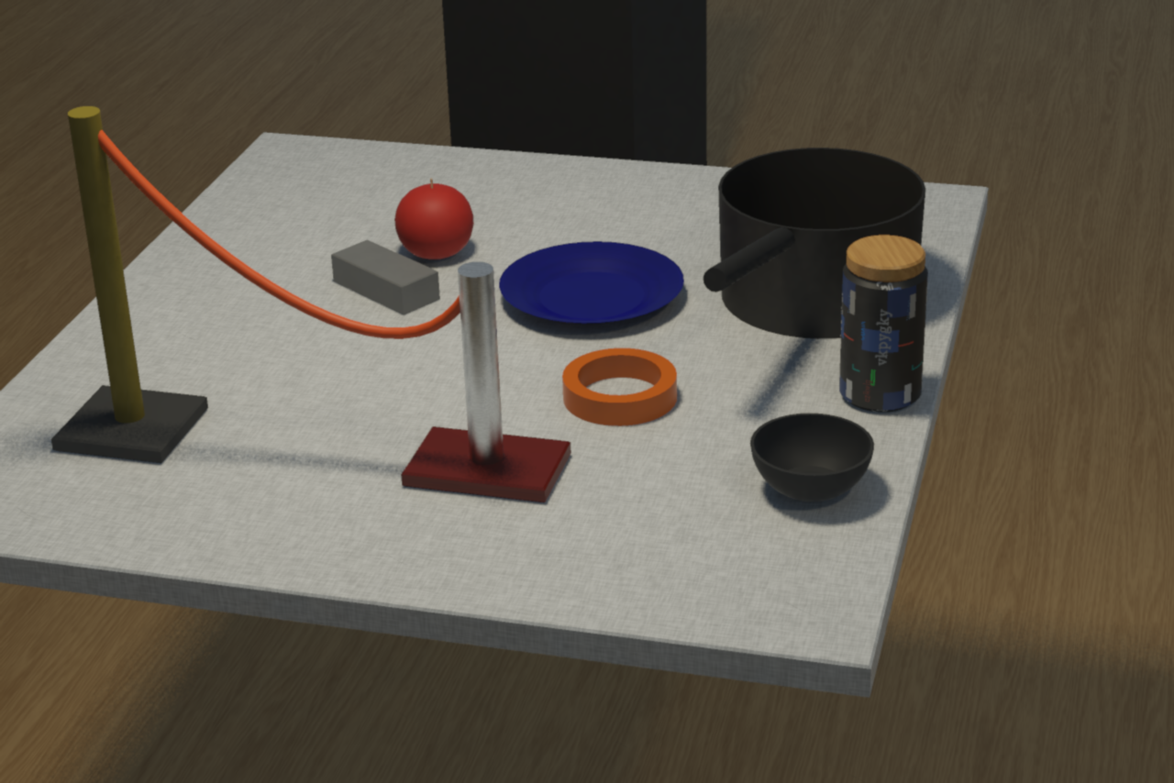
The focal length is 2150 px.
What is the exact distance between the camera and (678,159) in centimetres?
397.3

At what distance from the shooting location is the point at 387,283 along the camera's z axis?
6.961ft

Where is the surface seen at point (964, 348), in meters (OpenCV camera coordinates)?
(0.687, -0.078, 3.914)

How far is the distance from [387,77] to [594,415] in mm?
3426

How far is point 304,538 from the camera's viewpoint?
1771 mm

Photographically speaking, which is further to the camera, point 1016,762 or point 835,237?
point 1016,762

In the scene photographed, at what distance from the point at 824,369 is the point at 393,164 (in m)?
0.678

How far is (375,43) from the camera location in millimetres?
5432

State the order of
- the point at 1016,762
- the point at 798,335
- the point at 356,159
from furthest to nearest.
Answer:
the point at 1016,762
the point at 356,159
the point at 798,335

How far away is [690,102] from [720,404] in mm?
2154

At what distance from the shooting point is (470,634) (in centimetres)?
167.8

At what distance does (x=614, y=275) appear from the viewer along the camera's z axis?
2.178 meters

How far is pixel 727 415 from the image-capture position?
6.330 ft

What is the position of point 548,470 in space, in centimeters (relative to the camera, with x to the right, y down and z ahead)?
(-3.3, 6.7, 182.6)

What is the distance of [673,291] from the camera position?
2113mm

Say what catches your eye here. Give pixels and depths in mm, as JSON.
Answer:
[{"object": "bowl", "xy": [812, 455], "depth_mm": 1843}, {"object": "pot", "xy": [805, 256], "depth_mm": 2011}]

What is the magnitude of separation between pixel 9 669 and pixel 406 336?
5.122 feet

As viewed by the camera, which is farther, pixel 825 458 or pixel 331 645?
pixel 331 645
